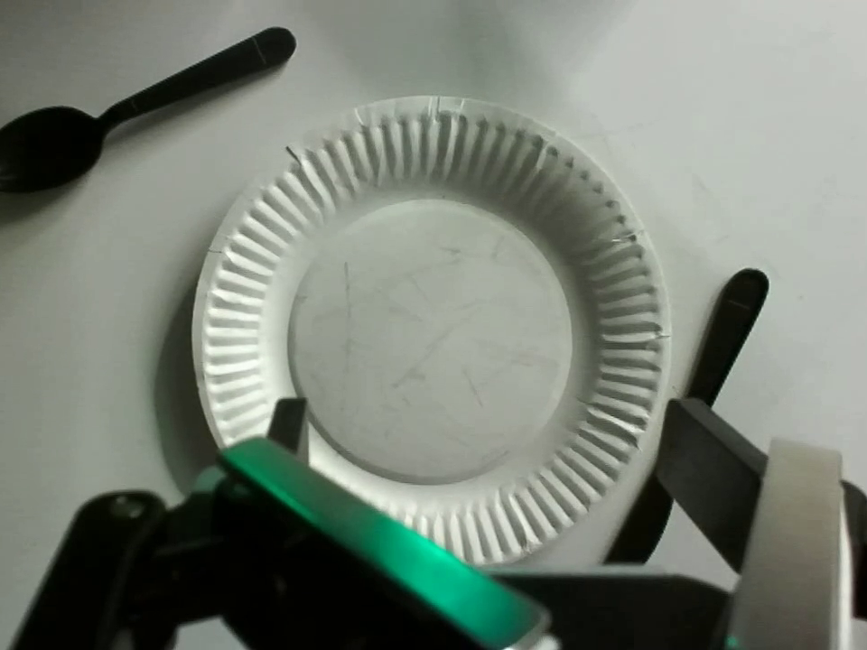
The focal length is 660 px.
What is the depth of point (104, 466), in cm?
33.2
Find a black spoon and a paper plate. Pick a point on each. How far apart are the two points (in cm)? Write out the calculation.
Black spoon: at (40, 152), depth ≈ 31.1 cm
Paper plate: at (433, 292), depth ≈ 33.3 cm
Difference across the image ≈ 19.8 cm
Depth difference = 33.3 − 31.1 = 2.2 cm
Distance = √(difference across the image² + depth difference²) = √(19.8² + 2.2²) = 19.9 cm
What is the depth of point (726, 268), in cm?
34.1
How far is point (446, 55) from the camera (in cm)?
33.0
